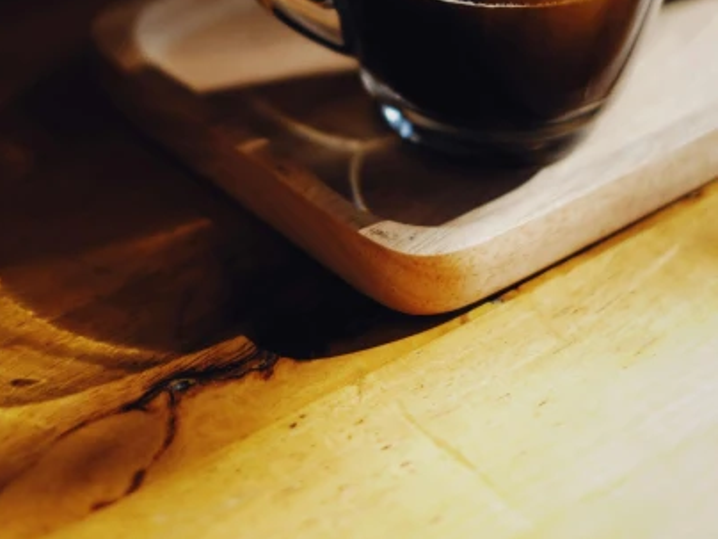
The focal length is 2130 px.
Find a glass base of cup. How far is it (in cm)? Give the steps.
Position in the image: (478, 139)
Endpoints: (382, 118), (573, 146)
Span in the image = sqrt((573 - 382)^2 + (146 - 118)^2) = 193 px
Physical span ≈ 4.6 cm
Depth = focal length * physical span / span in the image = 2130 * 4.6 / 193 = 50.8 cm
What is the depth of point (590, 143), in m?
0.51
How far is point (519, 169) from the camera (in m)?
0.50
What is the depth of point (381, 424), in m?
0.45
